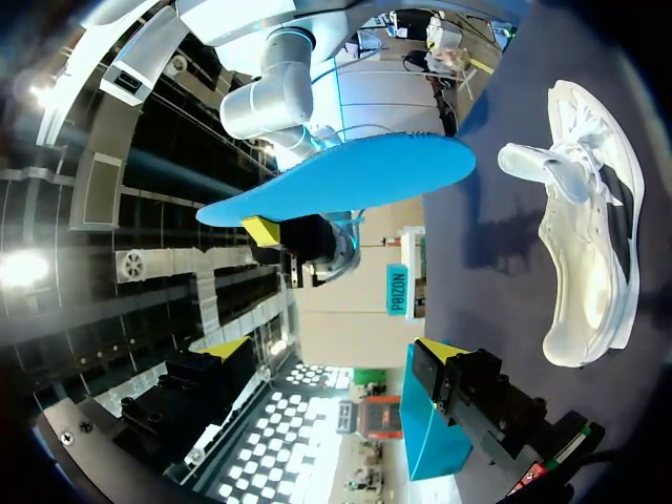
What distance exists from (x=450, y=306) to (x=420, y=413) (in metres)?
0.422

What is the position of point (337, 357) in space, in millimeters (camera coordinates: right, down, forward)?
(44, 1279, 2633)

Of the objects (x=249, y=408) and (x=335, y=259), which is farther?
(x=249, y=408)

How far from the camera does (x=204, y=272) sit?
4480 millimetres

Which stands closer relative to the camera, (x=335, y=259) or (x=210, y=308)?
(x=335, y=259)

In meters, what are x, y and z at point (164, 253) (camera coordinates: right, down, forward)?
(-3.452, -0.075, 3.553)

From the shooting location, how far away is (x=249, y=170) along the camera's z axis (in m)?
5.944

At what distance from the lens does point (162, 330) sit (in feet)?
11.325

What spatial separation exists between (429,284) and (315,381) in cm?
658.8

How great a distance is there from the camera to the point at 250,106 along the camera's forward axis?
1.062ft

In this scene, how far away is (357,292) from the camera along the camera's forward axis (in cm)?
241.5

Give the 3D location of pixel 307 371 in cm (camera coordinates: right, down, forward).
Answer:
(-88.1, 372.2, 655.0)

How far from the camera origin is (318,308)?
2.571 m

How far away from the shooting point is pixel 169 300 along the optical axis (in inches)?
147.16

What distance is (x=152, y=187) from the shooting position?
11.012 ft

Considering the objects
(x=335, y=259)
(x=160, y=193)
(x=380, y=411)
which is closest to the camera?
(x=335, y=259)

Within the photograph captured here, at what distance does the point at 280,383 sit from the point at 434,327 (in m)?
6.979

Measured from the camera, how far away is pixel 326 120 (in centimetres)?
162.3

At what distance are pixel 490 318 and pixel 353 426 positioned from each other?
357.7 centimetres

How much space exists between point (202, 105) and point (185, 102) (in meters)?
0.510

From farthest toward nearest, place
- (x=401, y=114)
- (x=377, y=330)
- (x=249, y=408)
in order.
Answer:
(x=249, y=408) > (x=377, y=330) > (x=401, y=114)

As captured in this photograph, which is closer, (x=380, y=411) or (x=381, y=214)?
(x=381, y=214)

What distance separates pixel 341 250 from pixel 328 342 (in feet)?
8.160
